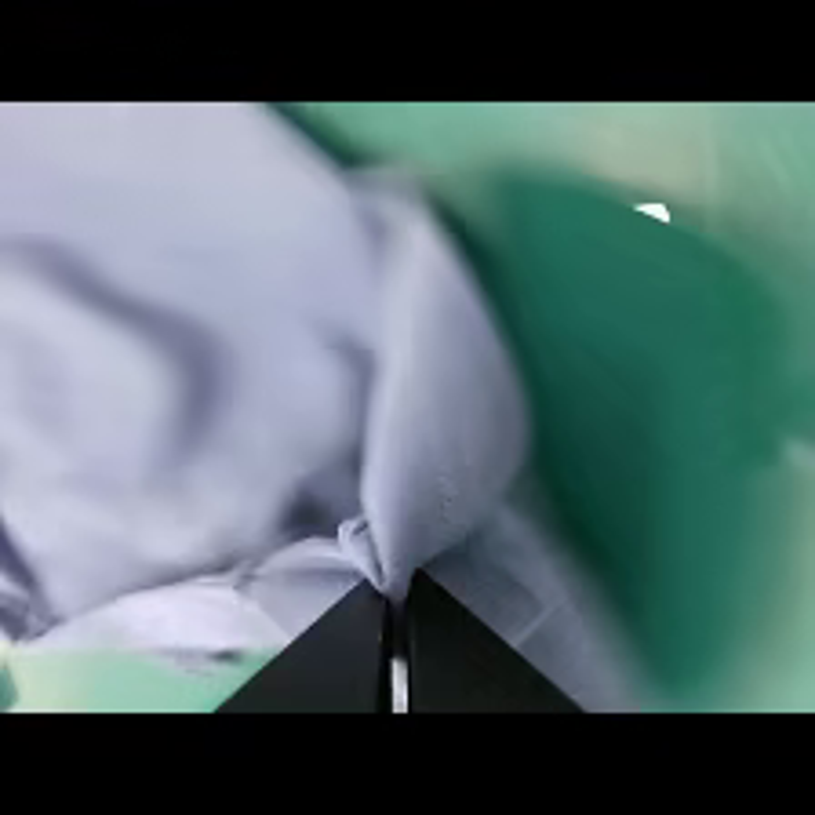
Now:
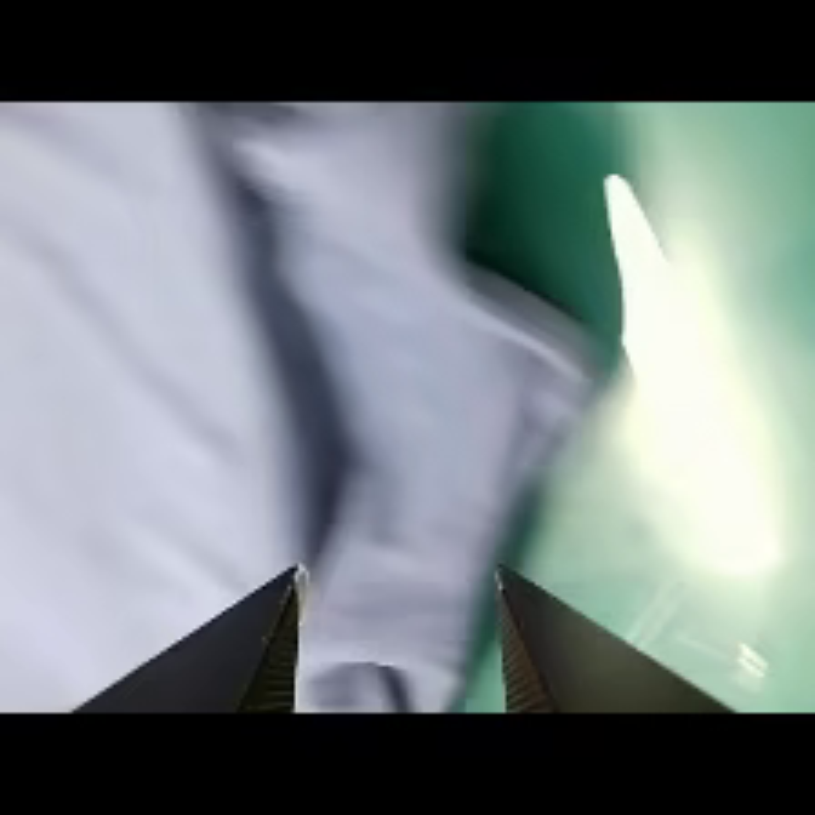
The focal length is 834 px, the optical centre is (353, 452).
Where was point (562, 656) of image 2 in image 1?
on the gripper
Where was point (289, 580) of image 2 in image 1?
on the gripper
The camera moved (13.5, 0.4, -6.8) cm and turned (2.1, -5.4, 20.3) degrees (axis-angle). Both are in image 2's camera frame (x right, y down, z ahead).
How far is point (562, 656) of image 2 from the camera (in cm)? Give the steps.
Match in image 1: it moves with the camera, so can't triangulate
Estimated depth ~ 12.1 cm
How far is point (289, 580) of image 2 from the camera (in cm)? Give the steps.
Match in image 1: it moves with the camera, so can't triangulate
Estimated depth ~ 15.5 cm
